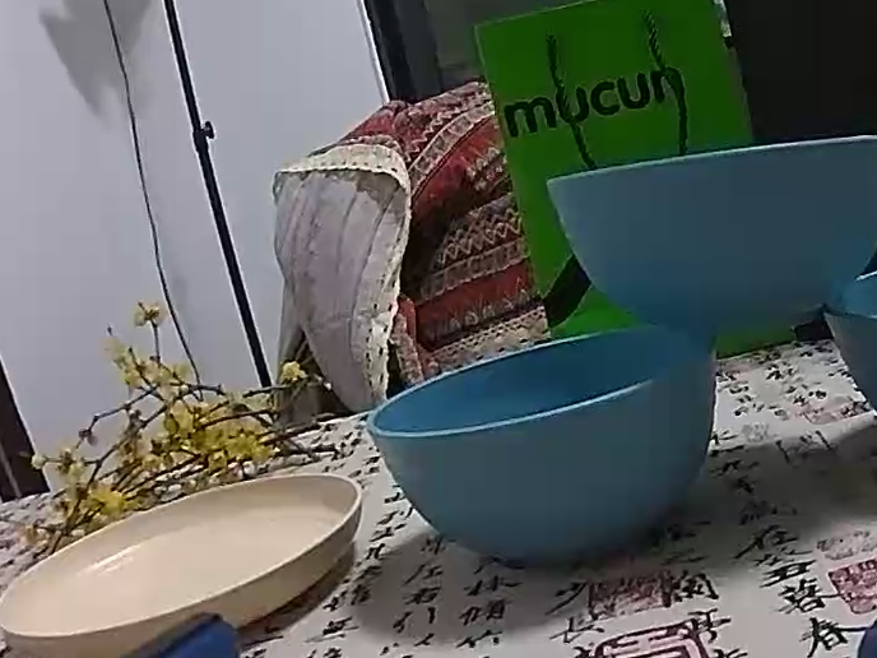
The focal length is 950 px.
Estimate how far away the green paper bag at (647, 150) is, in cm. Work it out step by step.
Real span ≈ 17.5 cm
Endpoints: (513, 184), (748, 126)
Apparent span = √((748 − 513)² + (184 − 126)²) = 242 px
Depth = focal length × real span ÷ apparent span = 950 × 17.5 ÷ 242 = 68.7 cm
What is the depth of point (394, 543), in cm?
47.4
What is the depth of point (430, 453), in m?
0.356
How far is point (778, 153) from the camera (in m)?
0.334
